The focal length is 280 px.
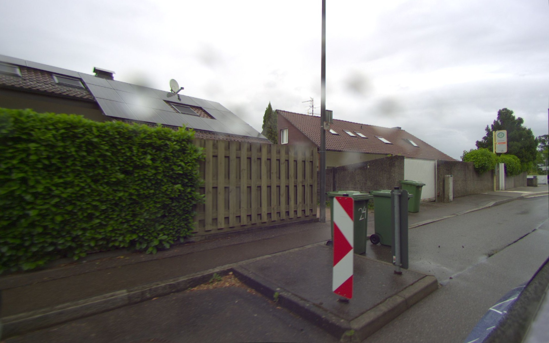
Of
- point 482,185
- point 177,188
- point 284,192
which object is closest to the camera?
point 177,188

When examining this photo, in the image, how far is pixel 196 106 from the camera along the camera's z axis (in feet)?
52.1

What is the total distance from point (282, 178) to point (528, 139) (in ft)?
77.9

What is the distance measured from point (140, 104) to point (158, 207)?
29.6ft

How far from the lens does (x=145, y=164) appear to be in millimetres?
4612

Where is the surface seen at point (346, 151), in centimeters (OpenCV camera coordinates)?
(582, -122, 2182)

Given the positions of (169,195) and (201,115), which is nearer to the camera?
(169,195)

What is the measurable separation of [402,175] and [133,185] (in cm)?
906

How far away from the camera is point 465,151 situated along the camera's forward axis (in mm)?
16364

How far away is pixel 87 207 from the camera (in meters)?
4.03

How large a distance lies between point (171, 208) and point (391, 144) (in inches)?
986

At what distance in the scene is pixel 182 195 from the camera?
505 cm

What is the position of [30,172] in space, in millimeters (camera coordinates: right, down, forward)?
(-3037, 52, 3584)

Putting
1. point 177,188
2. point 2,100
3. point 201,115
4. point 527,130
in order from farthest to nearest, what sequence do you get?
point 527,130 > point 201,115 > point 2,100 > point 177,188

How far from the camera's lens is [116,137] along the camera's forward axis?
4.35m

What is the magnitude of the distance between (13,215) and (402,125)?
122 ft

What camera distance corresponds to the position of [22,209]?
357cm

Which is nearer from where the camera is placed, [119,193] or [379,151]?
[119,193]

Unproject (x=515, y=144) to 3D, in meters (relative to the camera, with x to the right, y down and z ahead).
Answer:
(17.91, -1.70, 20.75)

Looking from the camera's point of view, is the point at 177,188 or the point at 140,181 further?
the point at 177,188

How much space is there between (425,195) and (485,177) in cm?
745

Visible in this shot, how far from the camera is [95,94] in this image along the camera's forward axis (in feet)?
36.2

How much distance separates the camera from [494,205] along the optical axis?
11.5m
